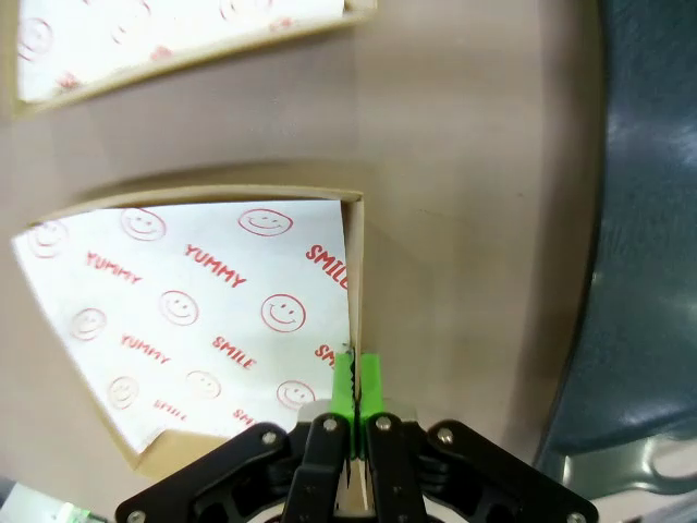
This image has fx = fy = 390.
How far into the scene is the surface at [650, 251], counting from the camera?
12.9cm.
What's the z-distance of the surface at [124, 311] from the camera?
15.3cm.
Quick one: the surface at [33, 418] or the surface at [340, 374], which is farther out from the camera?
The surface at [33, 418].
